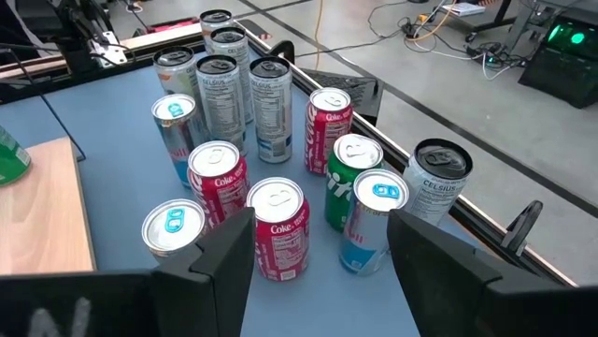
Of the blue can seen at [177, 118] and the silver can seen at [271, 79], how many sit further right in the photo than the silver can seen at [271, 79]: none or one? none
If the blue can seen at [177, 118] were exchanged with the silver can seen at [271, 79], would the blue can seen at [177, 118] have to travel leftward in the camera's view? no
